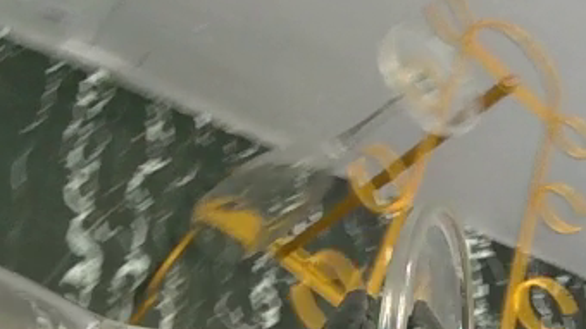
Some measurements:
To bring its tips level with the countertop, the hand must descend forty-six centimetres.
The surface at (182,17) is nine centimetres above the countertop.
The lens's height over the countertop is fifty-six centimetres.
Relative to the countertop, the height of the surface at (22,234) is zero centimetres.
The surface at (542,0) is thirty centimetres above the countertop.
